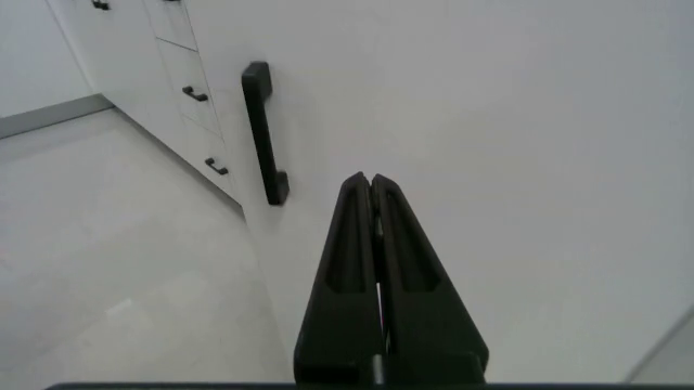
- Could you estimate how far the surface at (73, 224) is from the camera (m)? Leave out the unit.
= 1.130
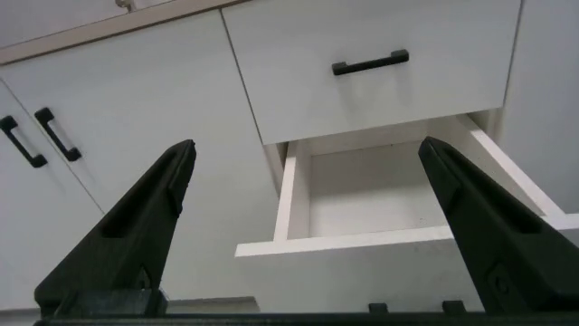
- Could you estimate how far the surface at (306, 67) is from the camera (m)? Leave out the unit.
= 0.424
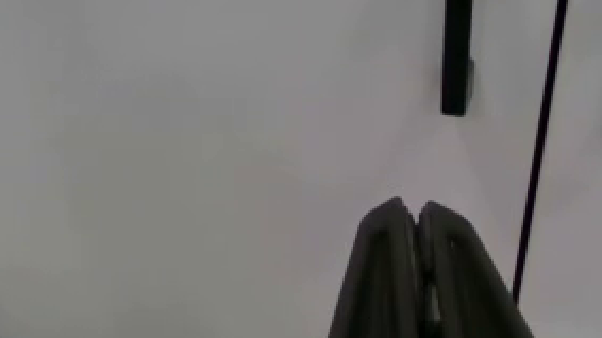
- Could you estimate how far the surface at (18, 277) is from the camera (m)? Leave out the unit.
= 0.479
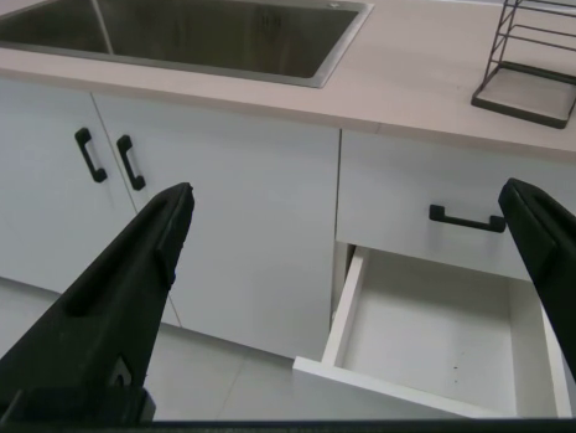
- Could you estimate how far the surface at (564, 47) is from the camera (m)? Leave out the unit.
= 0.651
